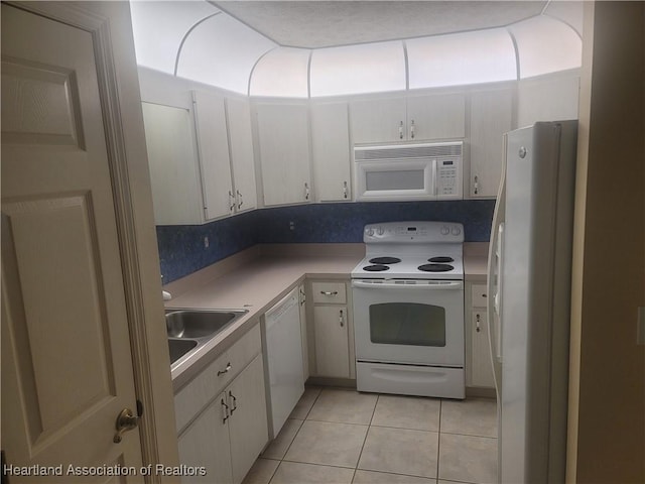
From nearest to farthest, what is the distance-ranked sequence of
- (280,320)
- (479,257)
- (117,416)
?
1. (117,416)
2. (280,320)
3. (479,257)

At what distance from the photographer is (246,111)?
10.4ft

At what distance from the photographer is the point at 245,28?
272cm

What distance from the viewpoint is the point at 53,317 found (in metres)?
1.11

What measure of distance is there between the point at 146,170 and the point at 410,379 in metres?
2.53

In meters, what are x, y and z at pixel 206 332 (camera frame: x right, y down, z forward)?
(-0.64, 0.49, 2.60)

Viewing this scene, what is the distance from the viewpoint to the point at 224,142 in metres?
2.86

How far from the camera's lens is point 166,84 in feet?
7.70

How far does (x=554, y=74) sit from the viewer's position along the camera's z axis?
9.53 ft

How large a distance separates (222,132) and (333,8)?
0.94 meters

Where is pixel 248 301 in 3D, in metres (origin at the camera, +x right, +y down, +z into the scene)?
(-0.42, 0.34, 2.71)

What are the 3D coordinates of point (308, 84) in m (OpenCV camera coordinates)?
(-0.10, -1.16, 3.50)

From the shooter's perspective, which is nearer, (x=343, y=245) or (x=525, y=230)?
(x=525, y=230)

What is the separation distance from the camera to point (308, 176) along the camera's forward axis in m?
3.56

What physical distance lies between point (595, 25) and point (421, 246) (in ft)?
8.48

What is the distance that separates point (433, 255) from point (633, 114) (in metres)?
2.48

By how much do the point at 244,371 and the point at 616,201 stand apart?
1794 millimetres

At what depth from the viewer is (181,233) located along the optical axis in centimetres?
298

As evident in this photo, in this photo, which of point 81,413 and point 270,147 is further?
point 270,147

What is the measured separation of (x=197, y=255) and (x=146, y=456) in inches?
73.3

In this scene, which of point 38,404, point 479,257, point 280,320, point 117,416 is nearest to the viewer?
point 38,404

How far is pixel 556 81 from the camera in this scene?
289cm
